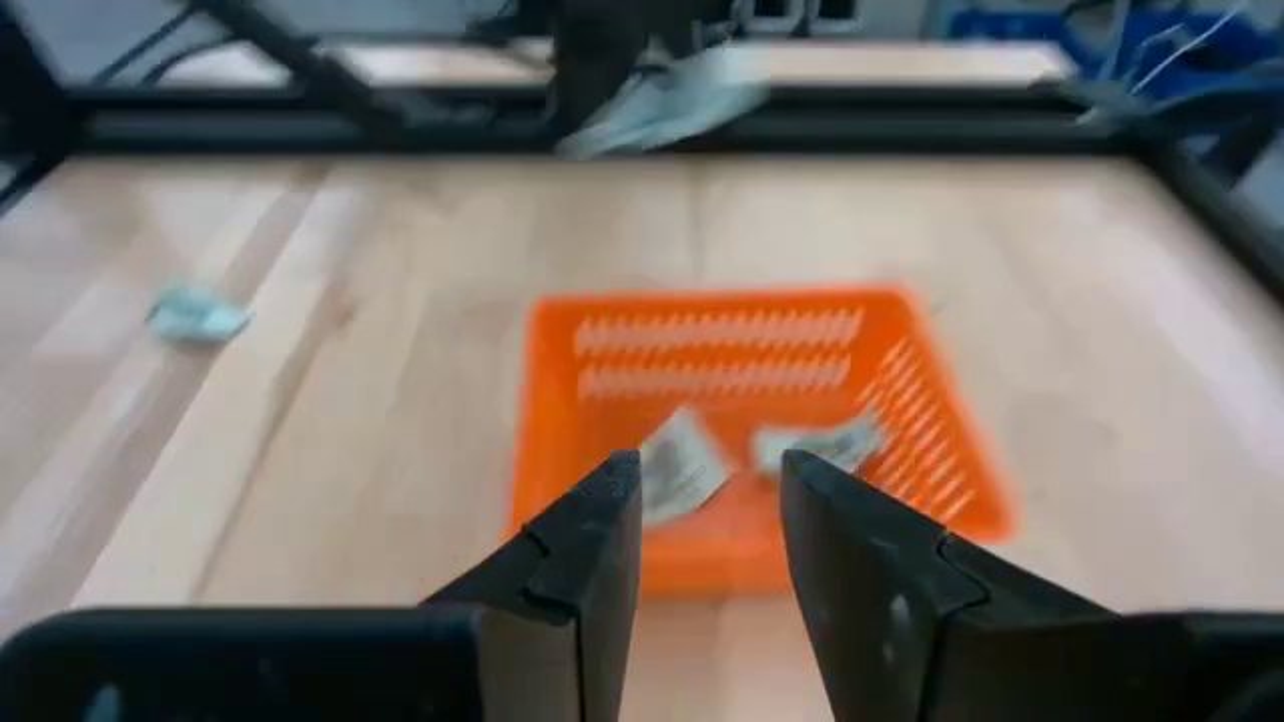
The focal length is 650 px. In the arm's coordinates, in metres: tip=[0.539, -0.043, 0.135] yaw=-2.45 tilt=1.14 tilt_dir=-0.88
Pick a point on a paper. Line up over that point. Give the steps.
Paper: pixel (685, 468)
Spot straight below the gripper: below the picture
Offset right in the picture ≈ 0.004 m
Offset up in the picture ≈ 0.088 m
Picture right, in the arm's axes = (cos(yaw), sin(yaw)) = (cos(-2.45), sin(-2.45)) = (-0.770, -0.638)
Picture up, in the arm's axes = (-sin(yaw), cos(yaw)) = (0.638, -0.770)
Move = offset right × picture right + offset up × picture up = 0.004 × (-0.770, -0.638) + 0.088 × (0.638, -0.770) = (0.053, -0.070) m
Goal = tip + move = (0.539, -0.043) + (0.053, -0.070) = (0.592, -0.113) m
Distance to move = √(0.053² + (-0.070)²) = 0.088 m
Lined up before moving (within 0.02 m)? 0.088 ≥ 0.02, so no
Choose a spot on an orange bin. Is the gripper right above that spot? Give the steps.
Orange bin: pixel (769, 357)
Spot straight below the gripper: below the picture
Offset right in the picture ≈ 0.041 m
Offset up in the picture ≈ 0.134 m
Picture right, in the arm's axes = (cos(yaw), sin(yaw)) = (cos(-2.45), sin(-2.45)) = (-0.770, -0.638)
Picture up, in the arm's axes = (-sin(yaw), cos(yaw)) = (0.638, -0.770)
Move = offset right × picture right + offset up × picture up = 0.041 × (-0.770, -0.638) + 0.134 × (0.638, -0.770) = (0.054, -0.129) m
Goal = tip + move = (0.539, -0.043) + (0.054, -0.129) = (0.593, -0.172) m
Distance to move = √(0.054² + (-0.129)²) = 0.140 m
Lined up (within 0.02 m)? 0.140 ≥ 0.02, so no
